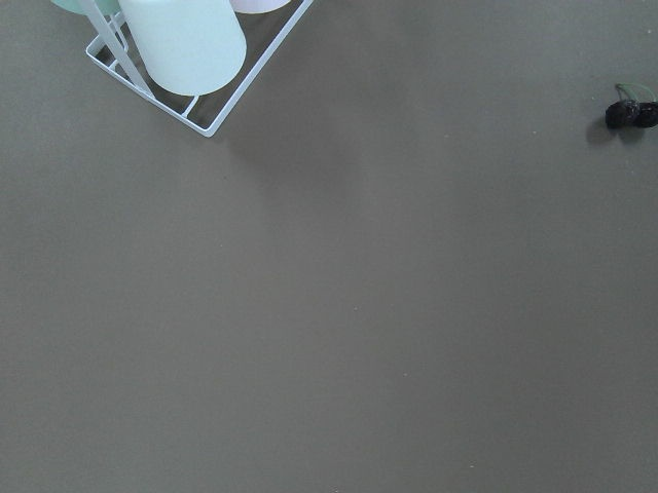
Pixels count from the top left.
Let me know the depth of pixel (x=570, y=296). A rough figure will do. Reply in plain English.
The estimated depth of pixel (x=570, y=296) from the camera is 42 centimetres.

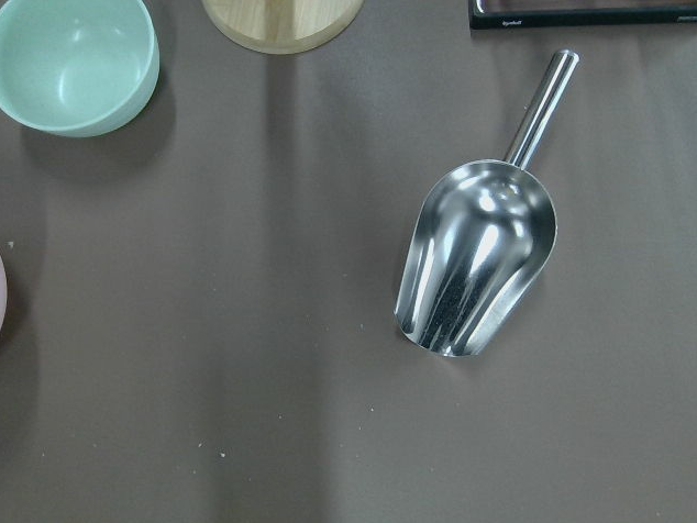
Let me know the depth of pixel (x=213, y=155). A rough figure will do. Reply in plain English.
The estimated depth of pixel (x=213, y=155) from the camera is 42 centimetres.

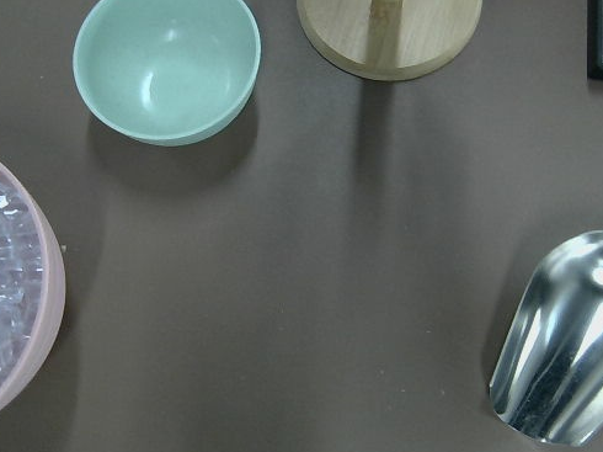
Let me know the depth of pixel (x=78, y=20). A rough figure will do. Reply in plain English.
The estimated depth of pixel (x=78, y=20) from the camera is 48 centimetres.

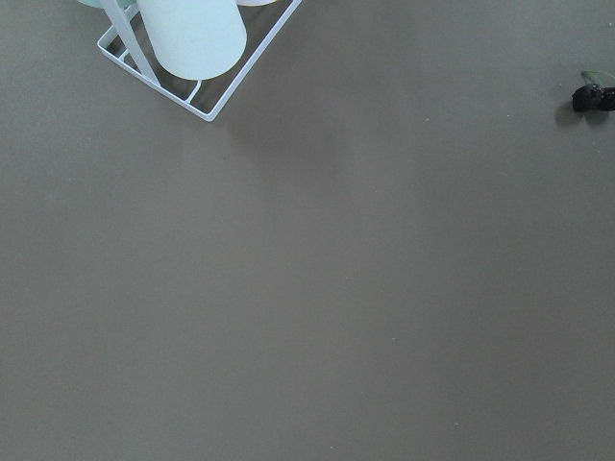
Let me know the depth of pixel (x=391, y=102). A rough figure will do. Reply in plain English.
The estimated depth of pixel (x=391, y=102) from the camera is 45 centimetres.

